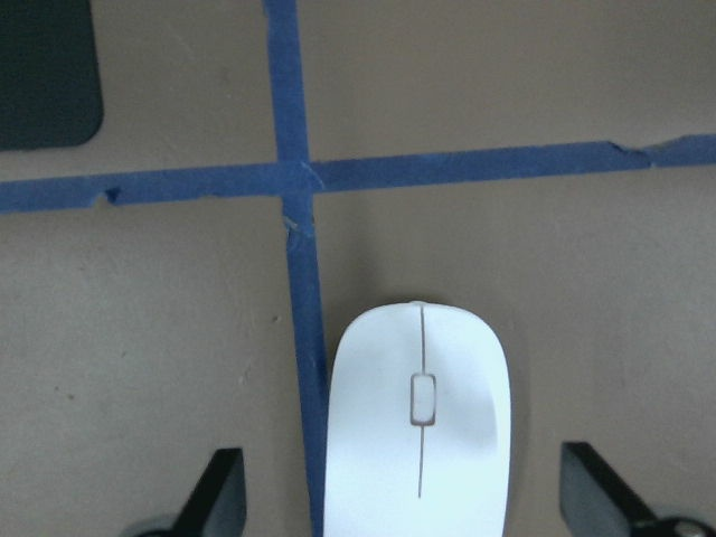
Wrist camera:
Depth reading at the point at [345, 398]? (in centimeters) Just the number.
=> 16.5
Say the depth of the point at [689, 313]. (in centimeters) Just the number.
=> 18.1
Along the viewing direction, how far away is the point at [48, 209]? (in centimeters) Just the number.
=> 16.5
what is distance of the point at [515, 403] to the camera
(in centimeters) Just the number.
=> 18.4
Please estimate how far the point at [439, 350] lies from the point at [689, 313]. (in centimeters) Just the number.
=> 9.2
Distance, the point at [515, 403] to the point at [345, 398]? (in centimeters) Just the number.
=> 6.3
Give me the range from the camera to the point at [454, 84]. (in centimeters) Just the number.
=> 16.4
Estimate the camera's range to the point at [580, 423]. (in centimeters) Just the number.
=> 18.7
